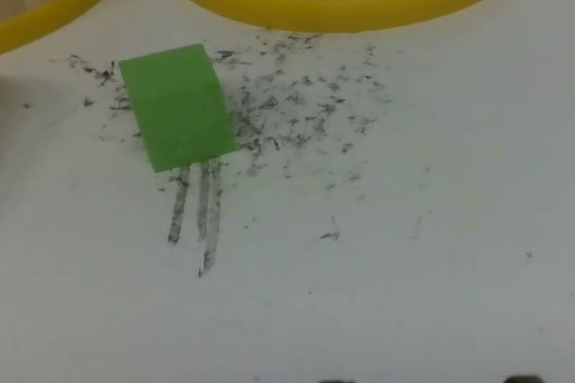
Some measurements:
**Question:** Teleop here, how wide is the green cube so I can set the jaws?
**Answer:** 35 millimetres

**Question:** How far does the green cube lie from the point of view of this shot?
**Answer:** 327 millimetres

